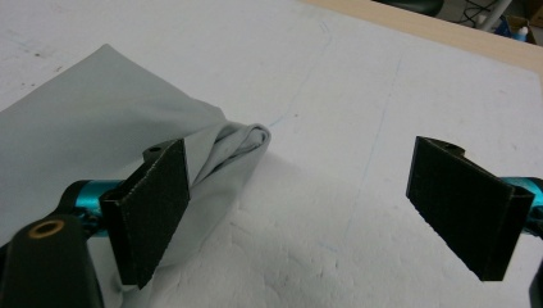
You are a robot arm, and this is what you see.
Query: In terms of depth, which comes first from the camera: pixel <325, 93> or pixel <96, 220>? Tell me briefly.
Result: Measured from the camera, the closer of pixel <325, 93> and pixel <96, 220> is pixel <96, 220>.
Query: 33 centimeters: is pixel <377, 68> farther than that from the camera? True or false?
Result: false
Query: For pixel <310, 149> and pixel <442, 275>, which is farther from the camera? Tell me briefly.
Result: Of the pair pixel <310, 149> and pixel <442, 275>, the one farther out is pixel <310, 149>.
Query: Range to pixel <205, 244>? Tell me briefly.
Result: Pixel <205, 244> lies at roughly 15.6 centimeters from the camera.
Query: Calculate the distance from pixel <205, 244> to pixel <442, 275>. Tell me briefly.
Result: Pixel <205, 244> and pixel <442, 275> are 13.3 centimeters apart.
